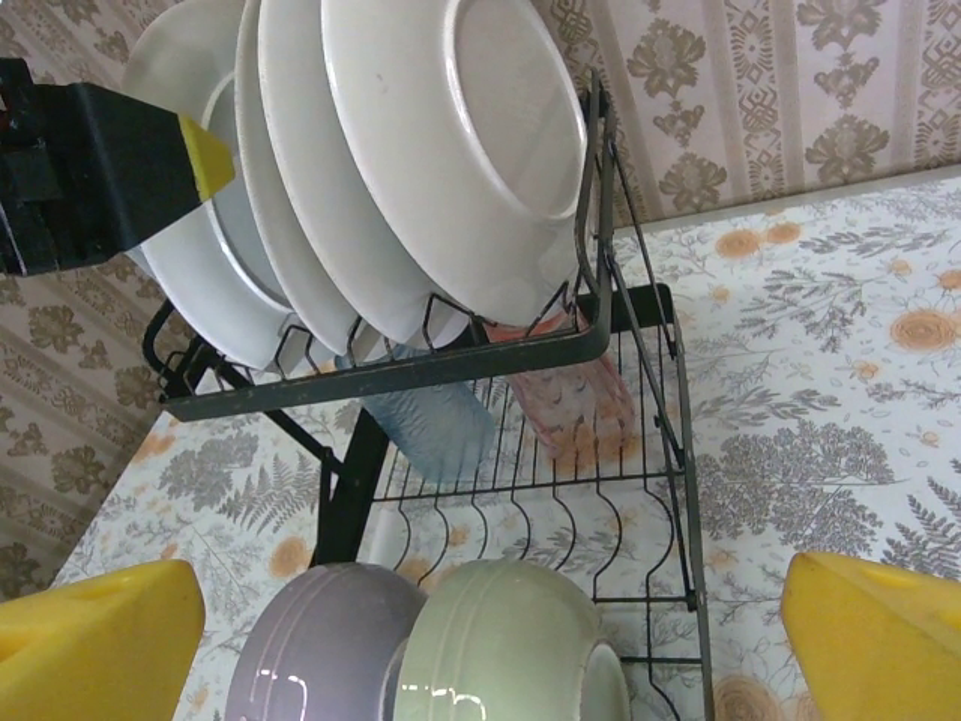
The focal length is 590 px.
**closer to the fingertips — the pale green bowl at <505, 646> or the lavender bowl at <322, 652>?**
pale green bowl

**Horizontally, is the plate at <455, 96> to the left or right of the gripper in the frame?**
left

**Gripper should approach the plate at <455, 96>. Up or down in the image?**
up

